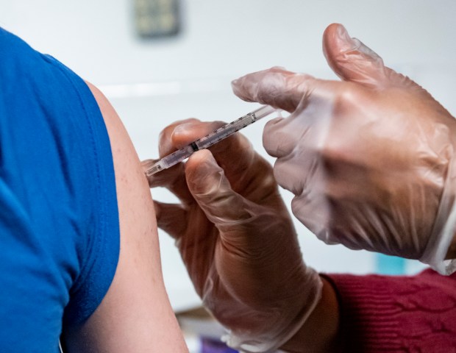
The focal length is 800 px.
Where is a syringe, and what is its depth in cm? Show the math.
Position in the image: (209, 139)
Edge pixels: (146, 173), (271, 107)
Span in pixels = sqrt((271 - 146)**2 + (173 - 107)**2) = 141 px
True span ~ 9.5 cm
Distance = focal length * true span / span in pixels = 800 * 9.5 / 141 = 53.9 cm
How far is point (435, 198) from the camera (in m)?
0.461
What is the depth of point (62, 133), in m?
0.429
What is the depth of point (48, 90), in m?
0.433
